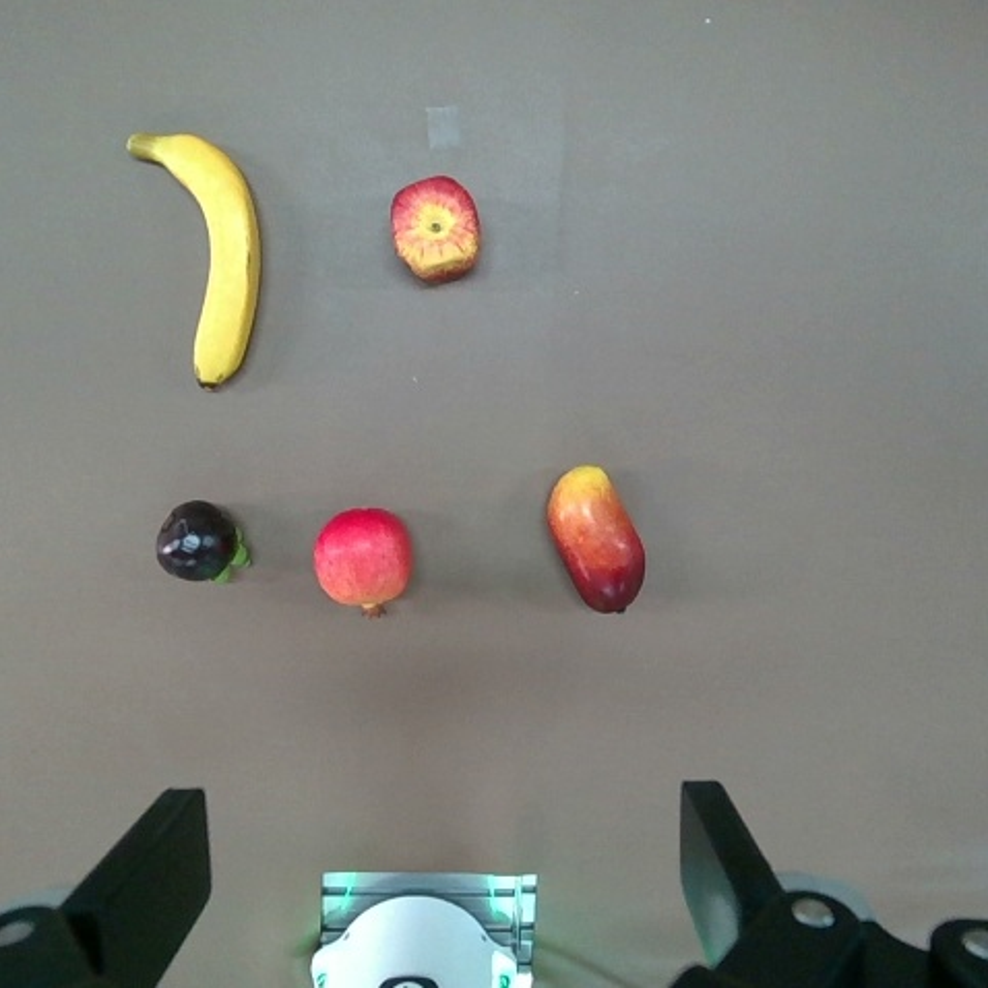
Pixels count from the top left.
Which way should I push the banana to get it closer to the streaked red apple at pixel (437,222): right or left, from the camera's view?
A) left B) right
B)
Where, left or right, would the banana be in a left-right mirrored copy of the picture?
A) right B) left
A)
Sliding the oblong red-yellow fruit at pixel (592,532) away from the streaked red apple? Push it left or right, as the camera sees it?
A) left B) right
B)
